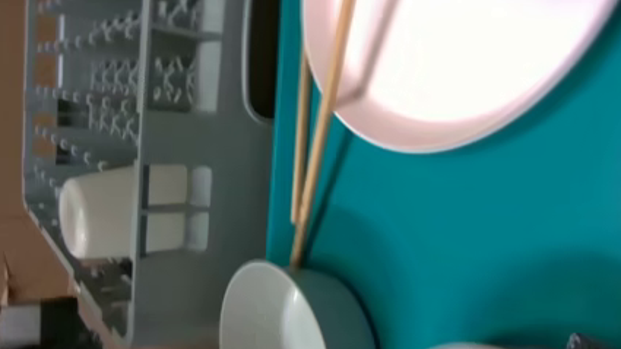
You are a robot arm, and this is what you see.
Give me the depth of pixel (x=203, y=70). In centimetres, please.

32.4 cm

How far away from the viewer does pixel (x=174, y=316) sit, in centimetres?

33.5 cm

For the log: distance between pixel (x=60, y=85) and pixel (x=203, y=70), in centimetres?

46.6 cm

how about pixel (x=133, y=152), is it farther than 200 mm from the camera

Yes

